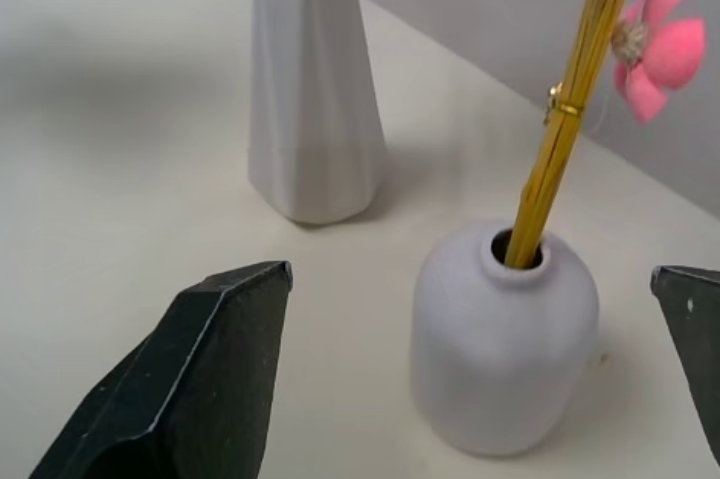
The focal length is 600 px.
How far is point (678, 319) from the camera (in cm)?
9.5
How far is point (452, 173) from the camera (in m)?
0.383
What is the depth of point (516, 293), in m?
0.206
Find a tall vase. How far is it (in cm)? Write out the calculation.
Pixel: (318, 151)
Edges: (252, 80), (373, 83)
Size in the image = √((373 − 252)² + (83 − 80)²) = 121 px
Actual size ≈ 5.9 cm
Depth = focal length × actual size / size in the image = 600 × 5.9 / 121 = 29.3 cm
